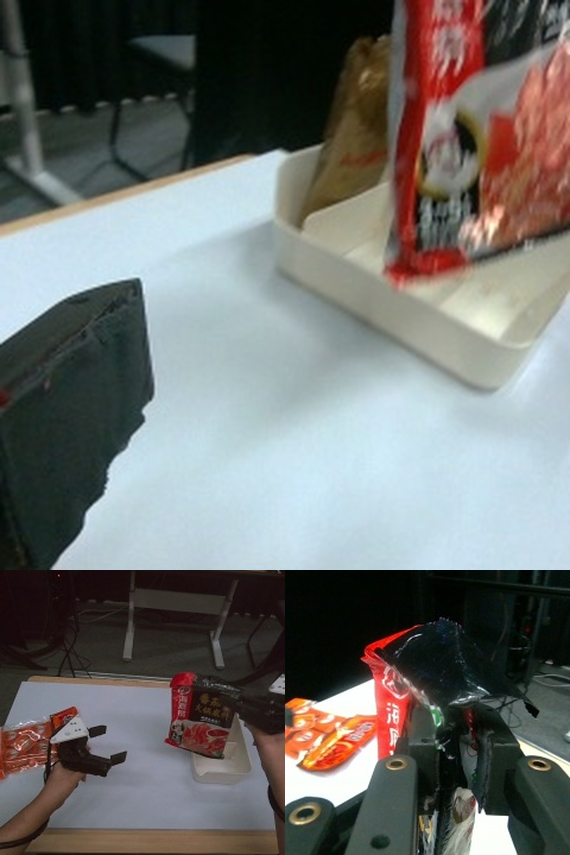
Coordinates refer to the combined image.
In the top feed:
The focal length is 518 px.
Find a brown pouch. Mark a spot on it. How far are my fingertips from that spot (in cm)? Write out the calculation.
Where the fingertips would meet: at (393, 320), depth ≈ 11.4 cm
Brown pouch: at (357, 122), depth ≈ 38.3 cm
Forward = object depth - fingertip depth = 38.3 - 11.4 = 26.9 cm
Right of the fingertips ≈ -0.4 cm
Down from the fingertips ≈ -12.9 cm
Straight-line distance = sqrt(forward^2 + right^2 + down^2) = sqrt(26.9^2 + (-0.4)^2 + (-12.9)^2) = 29.8 cm
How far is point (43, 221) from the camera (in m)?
0.467
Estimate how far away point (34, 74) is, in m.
2.039
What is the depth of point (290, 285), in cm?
42.2
